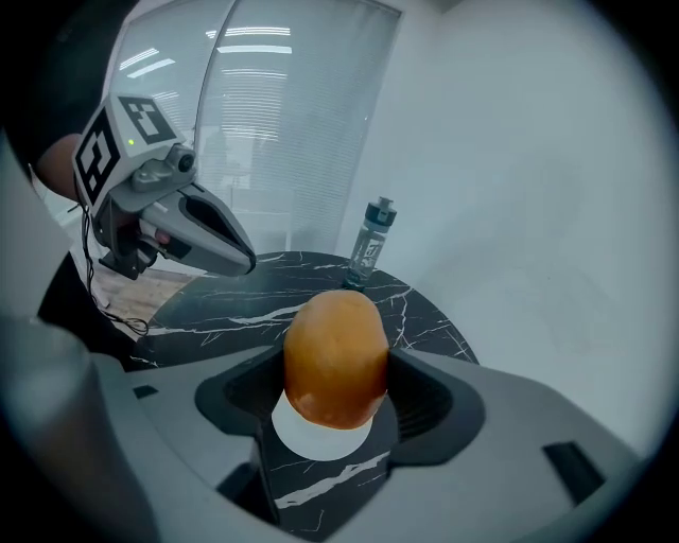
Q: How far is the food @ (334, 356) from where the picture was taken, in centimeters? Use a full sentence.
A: The distance between the lens and the food @ (334, 356) is 7 centimetres.
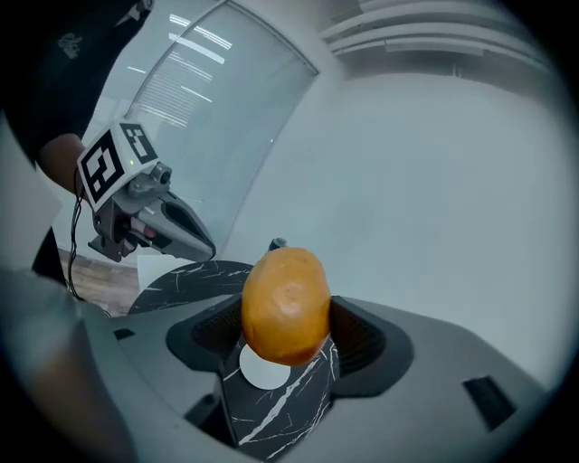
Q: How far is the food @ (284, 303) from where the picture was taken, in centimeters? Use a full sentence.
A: The distance between the lens and the food @ (284, 303) is 7 centimetres.
